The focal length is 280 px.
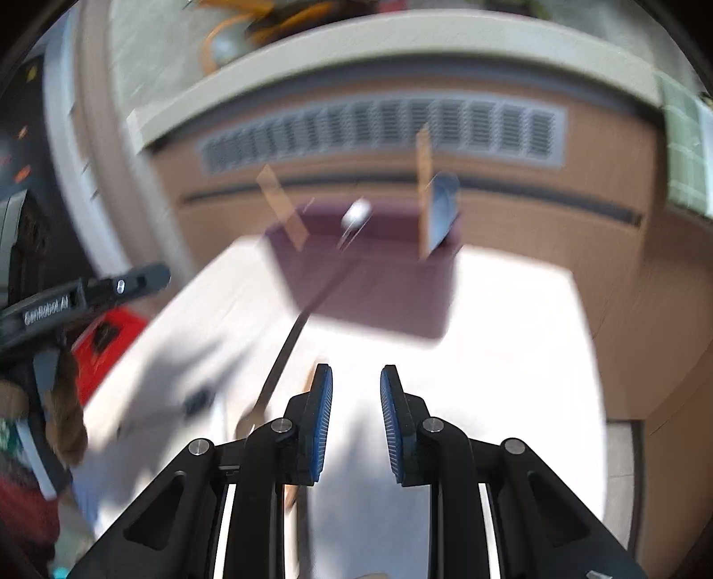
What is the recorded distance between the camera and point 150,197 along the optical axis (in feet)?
1.64

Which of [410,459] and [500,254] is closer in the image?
[410,459]

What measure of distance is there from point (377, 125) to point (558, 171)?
24.5cm

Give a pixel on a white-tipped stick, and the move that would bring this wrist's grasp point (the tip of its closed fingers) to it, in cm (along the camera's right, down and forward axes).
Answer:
[357, 214], offset (0.2, -12.5, 13.9)

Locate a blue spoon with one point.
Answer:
(441,209)

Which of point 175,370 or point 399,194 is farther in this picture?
point 399,194

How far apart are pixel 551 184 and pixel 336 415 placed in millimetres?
367

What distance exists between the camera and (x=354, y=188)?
385 mm

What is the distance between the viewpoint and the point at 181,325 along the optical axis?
33.9 centimetres

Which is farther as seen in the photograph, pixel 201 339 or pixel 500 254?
pixel 500 254

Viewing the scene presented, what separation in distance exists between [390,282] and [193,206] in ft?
1.77

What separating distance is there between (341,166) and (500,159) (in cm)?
22.2

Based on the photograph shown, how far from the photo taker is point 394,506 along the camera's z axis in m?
0.15

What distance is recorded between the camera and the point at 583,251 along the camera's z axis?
11.31 inches

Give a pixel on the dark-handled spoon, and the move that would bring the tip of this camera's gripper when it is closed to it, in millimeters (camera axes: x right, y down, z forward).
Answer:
[276, 370], offset (-78, 32, 130)

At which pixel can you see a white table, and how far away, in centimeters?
(513,356), 22.6 centimeters

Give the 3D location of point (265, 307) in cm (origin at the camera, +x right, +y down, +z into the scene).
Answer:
(-11.3, 0.7, 33.9)

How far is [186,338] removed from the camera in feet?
1.03

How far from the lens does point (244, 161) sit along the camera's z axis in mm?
411

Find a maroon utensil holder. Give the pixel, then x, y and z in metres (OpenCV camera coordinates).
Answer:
(370, 285), at (0.015, -0.014, 0.247)

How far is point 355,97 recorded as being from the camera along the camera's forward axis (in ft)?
0.94

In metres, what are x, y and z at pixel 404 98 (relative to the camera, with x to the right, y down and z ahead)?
(0.063, -0.254, 0.269)

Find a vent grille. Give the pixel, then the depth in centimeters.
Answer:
[379, 129], 30.9 centimeters
